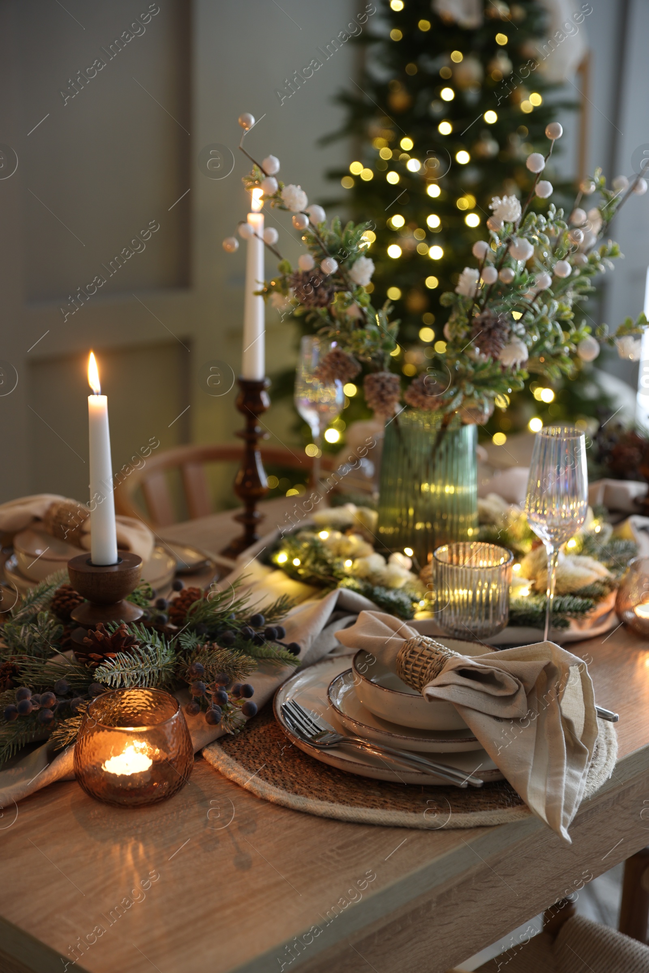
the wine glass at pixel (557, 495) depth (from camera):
4.7ft
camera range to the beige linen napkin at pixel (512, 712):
4.1ft
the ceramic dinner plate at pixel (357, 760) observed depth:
4.1ft
